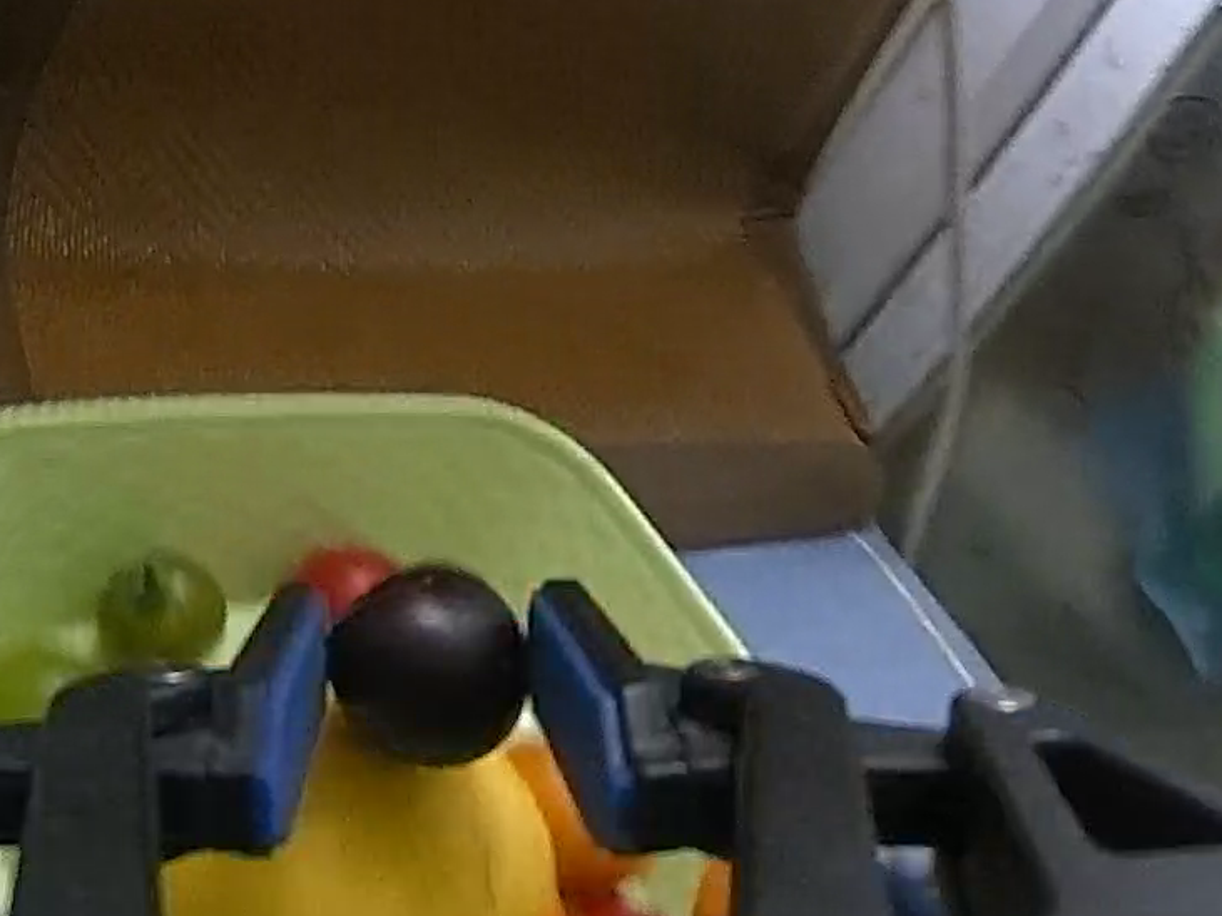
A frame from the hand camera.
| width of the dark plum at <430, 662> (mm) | 23 |
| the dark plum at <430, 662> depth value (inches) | 5.4 |
